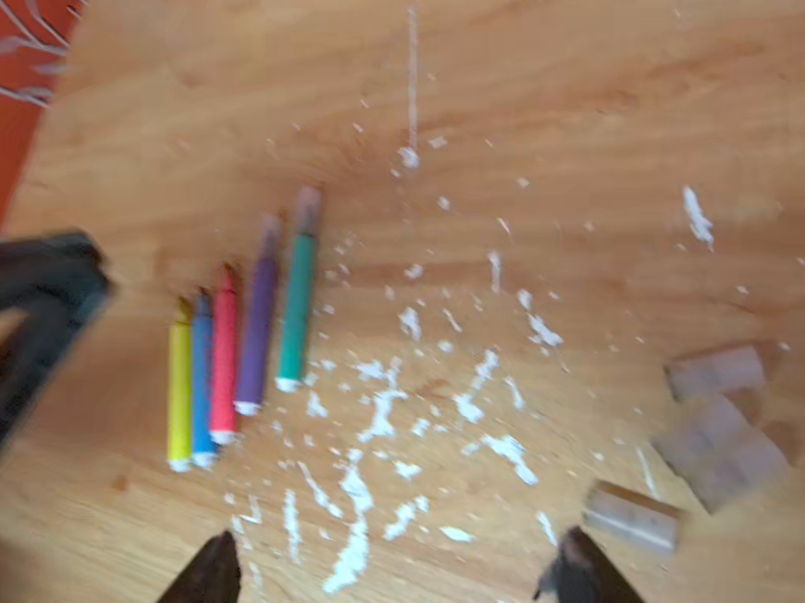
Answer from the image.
Pushing the yellow pen near (178, 381) away from the teal-green pen near (308, 206): left or right, camera view?

Left.

Suppose the teal-green pen near (308, 206) stays put and the yellow pen near (178, 381) is blown toward it. Would the yellow pen near (178, 381) drift to the right in the photo?

Yes.

